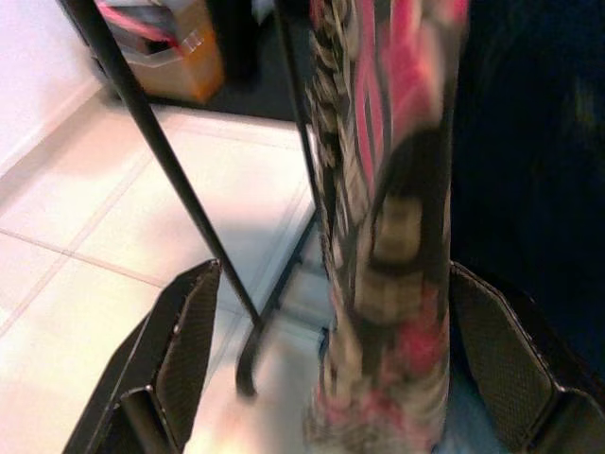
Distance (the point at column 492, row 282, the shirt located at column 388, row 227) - 29 mm.
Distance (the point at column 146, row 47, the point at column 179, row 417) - 1168 mm.
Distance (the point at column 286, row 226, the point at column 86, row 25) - 623 mm.
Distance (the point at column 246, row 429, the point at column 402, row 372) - 660 mm.
